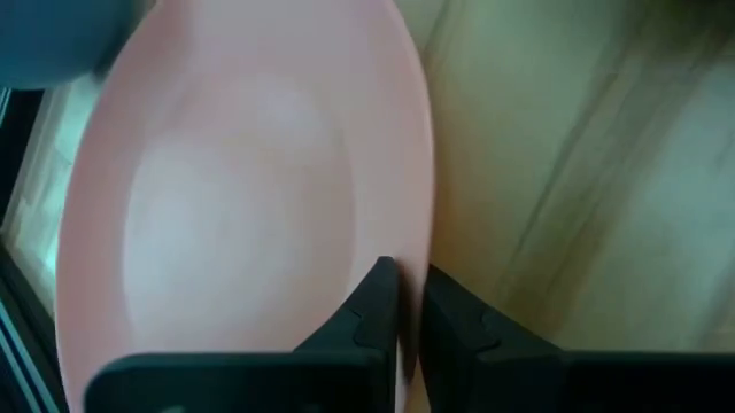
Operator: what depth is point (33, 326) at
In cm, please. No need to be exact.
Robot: 25 cm
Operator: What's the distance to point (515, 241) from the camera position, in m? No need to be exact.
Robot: 0.11 m
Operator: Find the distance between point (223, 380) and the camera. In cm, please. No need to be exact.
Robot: 4 cm
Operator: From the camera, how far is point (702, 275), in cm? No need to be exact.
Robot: 9 cm
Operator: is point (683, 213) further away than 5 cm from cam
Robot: yes
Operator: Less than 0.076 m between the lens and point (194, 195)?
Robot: no
